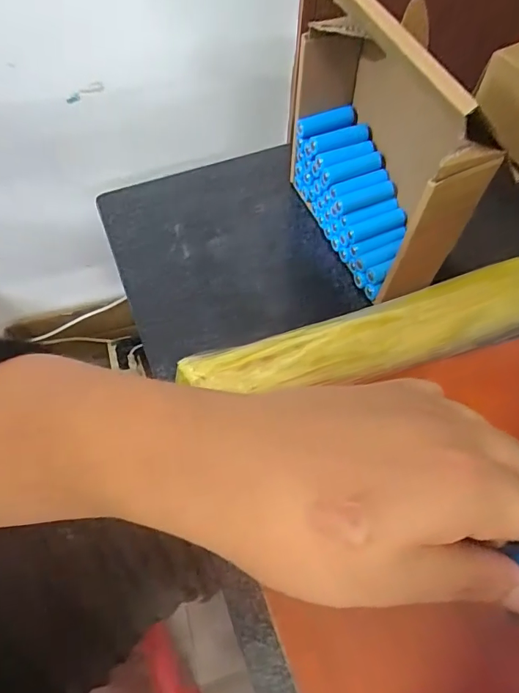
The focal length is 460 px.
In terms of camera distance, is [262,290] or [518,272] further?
[262,290]

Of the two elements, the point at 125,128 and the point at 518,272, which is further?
the point at 125,128

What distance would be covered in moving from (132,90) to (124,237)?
0.307 meters

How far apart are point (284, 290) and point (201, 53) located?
1.362ft

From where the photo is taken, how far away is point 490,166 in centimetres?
27.1

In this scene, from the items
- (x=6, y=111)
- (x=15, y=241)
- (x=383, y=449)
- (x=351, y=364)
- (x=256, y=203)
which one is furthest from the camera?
(x=15, y=241)

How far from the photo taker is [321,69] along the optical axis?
1.141 ft

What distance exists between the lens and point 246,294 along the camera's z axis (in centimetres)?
39.0

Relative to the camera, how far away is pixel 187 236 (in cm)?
40.9

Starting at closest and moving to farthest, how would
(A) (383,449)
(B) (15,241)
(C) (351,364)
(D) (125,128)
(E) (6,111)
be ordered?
(A) (383,449)
(C) (351,364)
(E) (6,111)
(D) (125,128)
(B) (15,241)

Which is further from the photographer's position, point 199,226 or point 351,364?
point 199,226

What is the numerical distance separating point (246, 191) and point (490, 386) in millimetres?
291

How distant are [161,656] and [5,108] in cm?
80.5

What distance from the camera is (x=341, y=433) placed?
0.148 m

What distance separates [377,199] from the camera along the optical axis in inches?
14.77

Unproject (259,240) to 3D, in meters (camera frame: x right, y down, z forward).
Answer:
(0.000, -0.095, 0.407)

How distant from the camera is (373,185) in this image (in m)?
0.375

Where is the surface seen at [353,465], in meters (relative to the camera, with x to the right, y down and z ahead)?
(0.029, 0.037, 0.142)

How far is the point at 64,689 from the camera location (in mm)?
366

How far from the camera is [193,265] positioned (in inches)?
15.70

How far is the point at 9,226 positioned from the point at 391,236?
0.618 meters

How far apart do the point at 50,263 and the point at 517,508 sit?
82.2 cm

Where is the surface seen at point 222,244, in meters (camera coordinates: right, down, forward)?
(-0.033, -0.090, 0.402)
